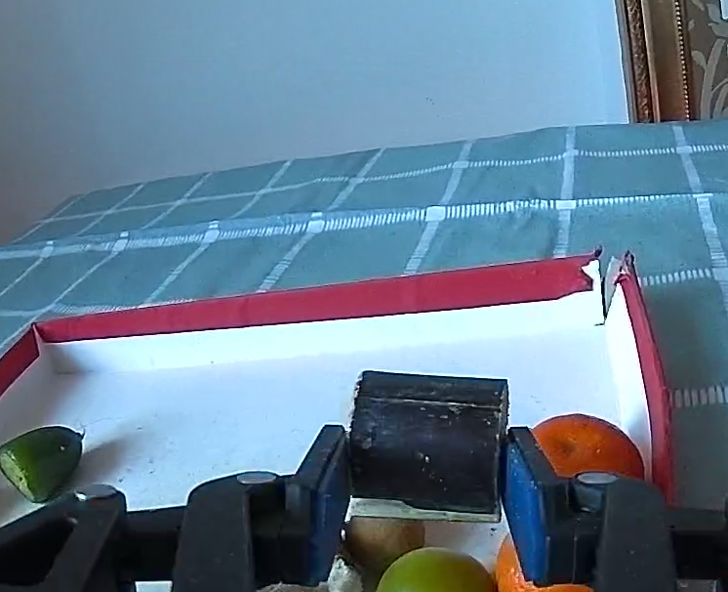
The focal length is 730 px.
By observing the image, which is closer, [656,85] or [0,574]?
[0,574]

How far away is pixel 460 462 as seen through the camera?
0.127m

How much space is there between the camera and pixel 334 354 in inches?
14.04

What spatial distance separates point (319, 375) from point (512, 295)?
3.84 inches

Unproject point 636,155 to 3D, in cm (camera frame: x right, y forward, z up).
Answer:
(20.8, 52.7, 10.7)

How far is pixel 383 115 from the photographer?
2.855 feet

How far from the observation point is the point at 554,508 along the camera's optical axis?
3.72 inches

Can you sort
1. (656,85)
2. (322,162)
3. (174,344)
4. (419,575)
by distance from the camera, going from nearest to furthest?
(419,575) → (174,344) → (322,162) → (656,85)

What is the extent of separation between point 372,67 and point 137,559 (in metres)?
0.818

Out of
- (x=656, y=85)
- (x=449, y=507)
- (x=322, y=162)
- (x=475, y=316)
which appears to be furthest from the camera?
(x=656, y=85)

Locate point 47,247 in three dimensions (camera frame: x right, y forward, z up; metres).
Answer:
(-0.293, 0.629, 0.042)

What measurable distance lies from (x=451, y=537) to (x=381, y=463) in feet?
0.401

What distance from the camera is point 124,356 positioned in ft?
1.265

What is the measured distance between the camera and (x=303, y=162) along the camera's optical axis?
0.689 m

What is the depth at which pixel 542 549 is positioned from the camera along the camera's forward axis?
0.092 metres

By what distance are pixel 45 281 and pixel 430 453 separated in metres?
0.516

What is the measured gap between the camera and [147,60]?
0.854 m

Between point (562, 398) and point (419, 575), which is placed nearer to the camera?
point (419, 575)

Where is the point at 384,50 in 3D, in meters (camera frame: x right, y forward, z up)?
(0.021, 0.836, 0.291)

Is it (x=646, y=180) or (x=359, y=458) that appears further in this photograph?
(x=646, y=180)

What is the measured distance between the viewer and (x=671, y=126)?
1.859 ft

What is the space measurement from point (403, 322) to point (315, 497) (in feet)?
0.804

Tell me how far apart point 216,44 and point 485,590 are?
2.590 ft
